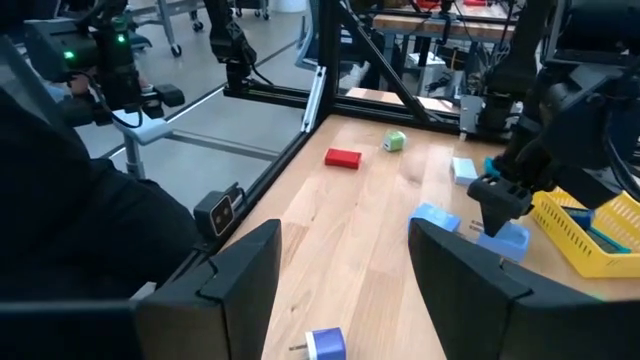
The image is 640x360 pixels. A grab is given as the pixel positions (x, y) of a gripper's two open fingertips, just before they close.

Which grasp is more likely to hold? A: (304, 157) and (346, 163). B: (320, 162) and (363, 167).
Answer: B

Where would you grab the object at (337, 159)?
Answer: [[321, 159], [364, 164]]

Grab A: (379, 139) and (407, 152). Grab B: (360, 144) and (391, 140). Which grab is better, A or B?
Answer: A

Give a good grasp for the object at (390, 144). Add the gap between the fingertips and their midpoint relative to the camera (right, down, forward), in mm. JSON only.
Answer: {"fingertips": [[377, 146], [410, 144]], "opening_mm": 67, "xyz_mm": [147, -65, 638]}

